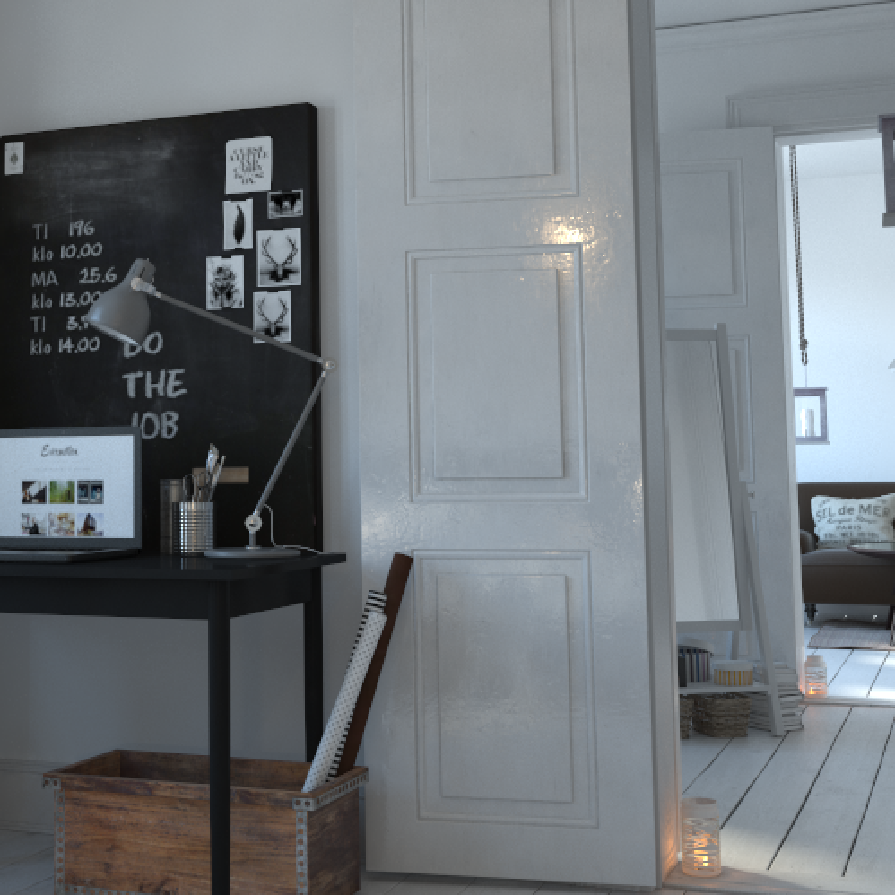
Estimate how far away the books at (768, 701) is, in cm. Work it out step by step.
Edge pixels: (748, 698), (806, 696)
Physical size ≈ 21.3 cm
Size in the image = √((806 - 748)² + (698 - 696)²) = 58 px
Focal length ≈ 1590 px
Distance = focal length × physical size / size in the image = 1590 × 21.3 / 58 = 583.9 cm
